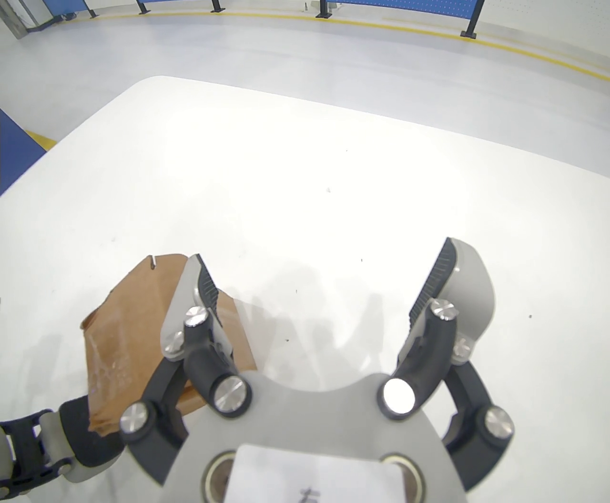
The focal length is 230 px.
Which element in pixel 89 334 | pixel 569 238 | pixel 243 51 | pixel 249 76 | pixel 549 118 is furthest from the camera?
pixel 243 51

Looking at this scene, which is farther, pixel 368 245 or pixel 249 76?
pixel 249 76

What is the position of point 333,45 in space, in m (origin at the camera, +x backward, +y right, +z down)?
(-2.029, 0.181, -1.767)

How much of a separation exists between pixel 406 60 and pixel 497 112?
863mm

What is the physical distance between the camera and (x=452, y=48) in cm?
190.4

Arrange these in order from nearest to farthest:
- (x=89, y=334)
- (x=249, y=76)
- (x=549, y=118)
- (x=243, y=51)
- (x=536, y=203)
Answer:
(x=89, y=334), (x=536, y=203), (x=549, y=118), (x=249, y=76), (x=243, y=51)

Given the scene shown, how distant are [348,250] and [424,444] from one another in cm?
21.1

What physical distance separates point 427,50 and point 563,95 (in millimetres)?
1075

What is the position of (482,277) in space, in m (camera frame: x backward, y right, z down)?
(-0.083, 0.062, 0.014)

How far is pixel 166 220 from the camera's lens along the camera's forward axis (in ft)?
0.944

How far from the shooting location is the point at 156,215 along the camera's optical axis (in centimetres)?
29.3

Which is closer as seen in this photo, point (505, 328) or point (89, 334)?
point (89, 334)

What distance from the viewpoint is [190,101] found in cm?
42.8

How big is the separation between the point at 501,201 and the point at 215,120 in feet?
1.467

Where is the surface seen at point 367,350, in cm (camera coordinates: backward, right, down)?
(-20.6, 4.9, 9.9)

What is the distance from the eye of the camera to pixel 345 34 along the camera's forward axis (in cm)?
213.4

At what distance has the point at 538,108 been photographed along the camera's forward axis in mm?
1449

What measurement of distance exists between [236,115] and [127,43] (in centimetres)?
367.4

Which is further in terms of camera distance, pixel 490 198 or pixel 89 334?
pixel 490 198

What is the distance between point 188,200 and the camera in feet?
0.995

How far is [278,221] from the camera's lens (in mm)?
281

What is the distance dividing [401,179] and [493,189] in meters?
0.115

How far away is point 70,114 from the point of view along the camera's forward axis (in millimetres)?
1749
